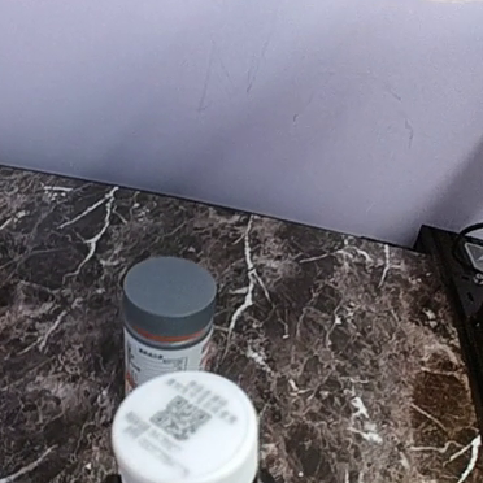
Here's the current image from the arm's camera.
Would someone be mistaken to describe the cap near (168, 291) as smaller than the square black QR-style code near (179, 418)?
Yes.
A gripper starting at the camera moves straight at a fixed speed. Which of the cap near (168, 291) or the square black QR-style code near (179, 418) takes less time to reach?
The square black QR-style code.
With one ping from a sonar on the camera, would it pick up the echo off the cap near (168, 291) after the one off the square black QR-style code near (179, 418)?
Yes.
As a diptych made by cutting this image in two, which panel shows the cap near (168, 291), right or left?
Left.
